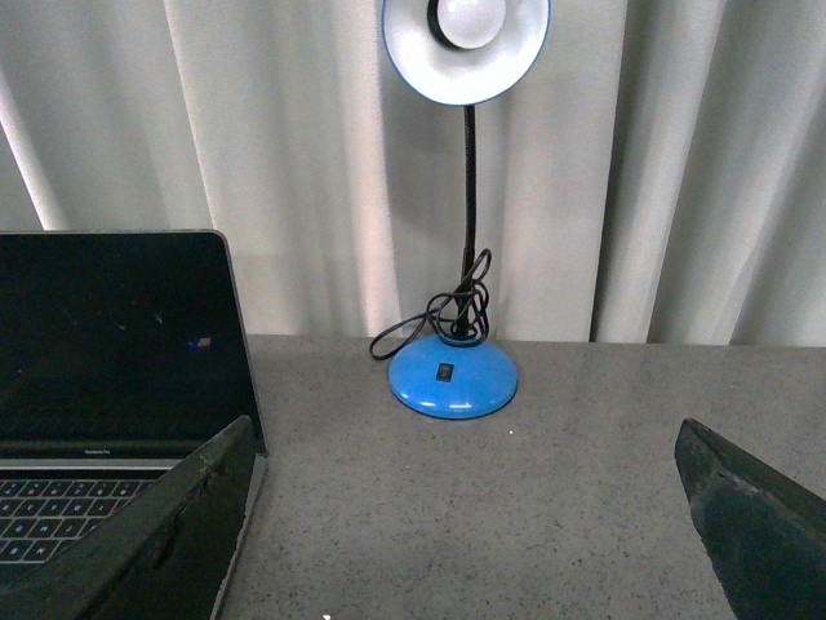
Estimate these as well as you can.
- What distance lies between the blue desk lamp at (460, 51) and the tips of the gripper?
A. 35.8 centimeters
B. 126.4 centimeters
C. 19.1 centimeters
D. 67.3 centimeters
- A. 35.8 centimeters
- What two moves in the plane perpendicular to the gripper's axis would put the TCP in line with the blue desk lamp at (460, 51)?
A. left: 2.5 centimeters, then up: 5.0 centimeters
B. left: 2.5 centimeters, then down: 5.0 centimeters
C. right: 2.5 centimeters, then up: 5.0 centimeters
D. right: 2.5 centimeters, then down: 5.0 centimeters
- C. right: 2.5 centimeters, then up: 5.0 centimeters
